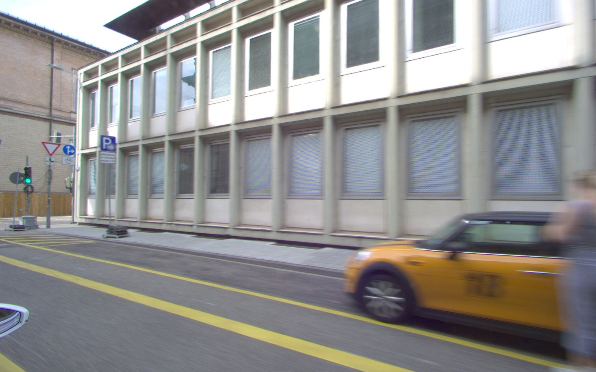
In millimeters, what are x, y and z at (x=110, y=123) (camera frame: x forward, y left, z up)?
(16575, 10243, 3583)

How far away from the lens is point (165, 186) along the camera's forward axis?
43.5 ft

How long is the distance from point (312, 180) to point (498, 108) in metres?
5.31

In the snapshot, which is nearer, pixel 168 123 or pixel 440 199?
pixel 440 199

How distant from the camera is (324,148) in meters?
9.56

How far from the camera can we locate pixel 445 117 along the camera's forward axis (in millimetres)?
7944

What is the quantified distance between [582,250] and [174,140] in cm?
1355

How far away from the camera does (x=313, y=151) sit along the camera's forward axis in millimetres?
9936

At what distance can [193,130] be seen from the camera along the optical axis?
12956 millimetres

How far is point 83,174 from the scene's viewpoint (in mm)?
17400

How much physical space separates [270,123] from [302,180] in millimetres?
2198

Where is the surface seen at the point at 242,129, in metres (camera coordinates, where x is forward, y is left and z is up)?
(11.09, 2.03, 2.19)

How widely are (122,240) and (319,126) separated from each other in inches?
315

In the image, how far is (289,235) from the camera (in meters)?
9.85

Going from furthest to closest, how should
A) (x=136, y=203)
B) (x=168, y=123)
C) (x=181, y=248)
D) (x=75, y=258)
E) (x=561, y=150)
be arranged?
(x=136, y=203) → (x=168, y=123) → (x=181, y=248) → (x=75, y=258) → (x=561, y=150)

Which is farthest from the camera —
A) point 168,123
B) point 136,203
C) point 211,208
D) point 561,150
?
point 136,203

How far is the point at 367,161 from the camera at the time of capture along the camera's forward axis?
29.5 feet

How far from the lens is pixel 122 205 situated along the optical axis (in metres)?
15.4

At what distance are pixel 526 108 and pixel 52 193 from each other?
34.5 meters

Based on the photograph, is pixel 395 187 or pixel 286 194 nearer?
pixel 395 187

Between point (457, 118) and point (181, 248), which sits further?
point (181, 248)

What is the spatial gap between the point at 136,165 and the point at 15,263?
891 cm

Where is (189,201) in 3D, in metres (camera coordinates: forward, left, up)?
(12.93, 4.62, -0.42)
